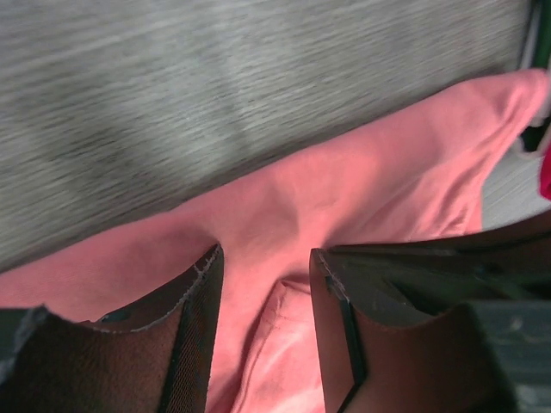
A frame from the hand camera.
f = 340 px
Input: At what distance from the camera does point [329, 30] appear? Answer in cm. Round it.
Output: about 14 cm
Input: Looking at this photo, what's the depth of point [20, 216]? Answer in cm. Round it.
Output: about 11 cm
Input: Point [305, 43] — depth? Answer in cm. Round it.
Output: about 14 cm
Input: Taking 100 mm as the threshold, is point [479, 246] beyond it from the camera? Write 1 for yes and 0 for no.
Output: 1
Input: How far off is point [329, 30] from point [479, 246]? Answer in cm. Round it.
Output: about 11 cm
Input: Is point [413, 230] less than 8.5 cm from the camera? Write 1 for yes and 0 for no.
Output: 0
